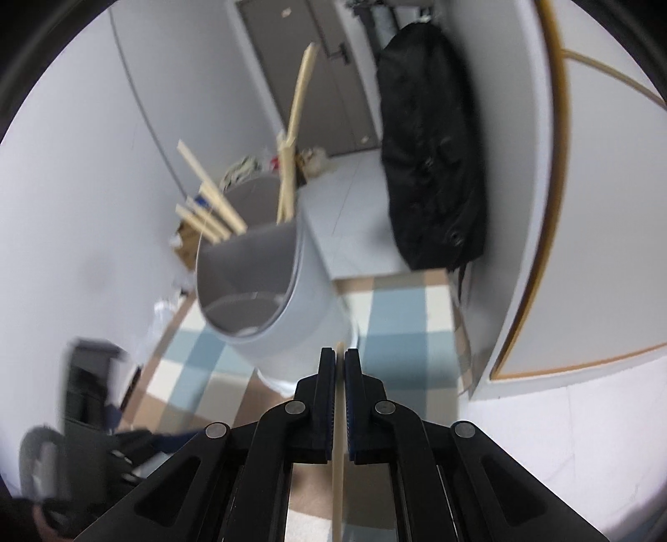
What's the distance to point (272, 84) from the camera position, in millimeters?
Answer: Around 1780 millimeters.
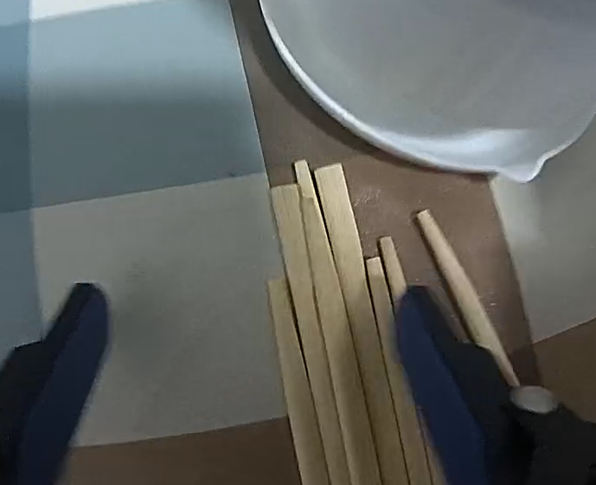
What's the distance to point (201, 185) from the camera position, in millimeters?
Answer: Around 143 millimeters.
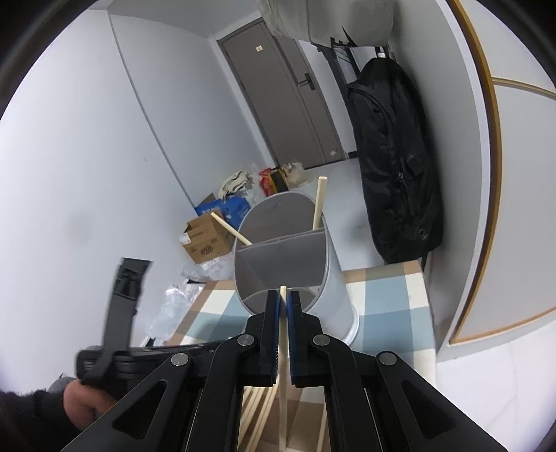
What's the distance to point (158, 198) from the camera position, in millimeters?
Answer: Around 1120 millimeters.
